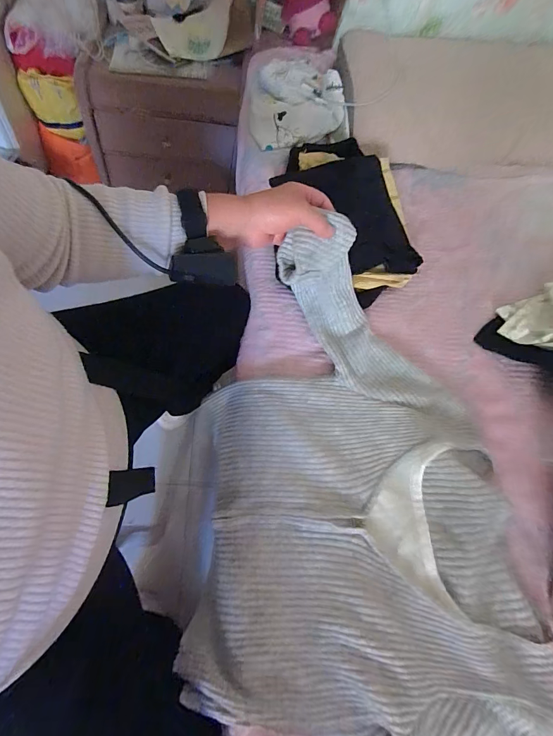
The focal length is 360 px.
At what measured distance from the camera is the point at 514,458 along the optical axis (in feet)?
2.052

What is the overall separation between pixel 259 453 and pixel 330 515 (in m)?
0.114

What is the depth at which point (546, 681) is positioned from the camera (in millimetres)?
514

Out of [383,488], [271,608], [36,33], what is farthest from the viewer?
[36,33]

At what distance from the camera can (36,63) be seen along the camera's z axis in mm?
733

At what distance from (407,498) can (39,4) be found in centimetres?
120.2

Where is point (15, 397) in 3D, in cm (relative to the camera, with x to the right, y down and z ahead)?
(-19.5, 2.1, 24.8)

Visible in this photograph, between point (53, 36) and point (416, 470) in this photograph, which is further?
point (53, 36)

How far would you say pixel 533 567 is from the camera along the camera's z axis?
569 millimetres

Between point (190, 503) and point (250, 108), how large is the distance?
93.6 centimetres

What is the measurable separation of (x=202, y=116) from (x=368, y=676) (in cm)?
106.7

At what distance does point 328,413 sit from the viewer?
1.856 ft

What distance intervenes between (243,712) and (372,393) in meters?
0.392

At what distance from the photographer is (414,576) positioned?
525mm

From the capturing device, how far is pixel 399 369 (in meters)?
0.614

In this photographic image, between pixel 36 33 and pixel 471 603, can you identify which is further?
pixel 36 33

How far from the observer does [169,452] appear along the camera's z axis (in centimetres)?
92.5

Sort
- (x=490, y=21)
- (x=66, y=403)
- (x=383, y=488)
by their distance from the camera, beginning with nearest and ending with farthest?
(x=66, y=403), (x=383, y=488), (x=490, y=21)

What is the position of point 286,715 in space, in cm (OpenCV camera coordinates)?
(-0.2, 34.3, 44.2)

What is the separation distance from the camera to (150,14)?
0.764 m

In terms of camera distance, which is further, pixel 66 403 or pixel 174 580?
pixel 174 580

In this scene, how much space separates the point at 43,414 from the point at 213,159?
0.937 metres

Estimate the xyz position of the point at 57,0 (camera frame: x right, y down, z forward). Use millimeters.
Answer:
(-510, -859, 645)
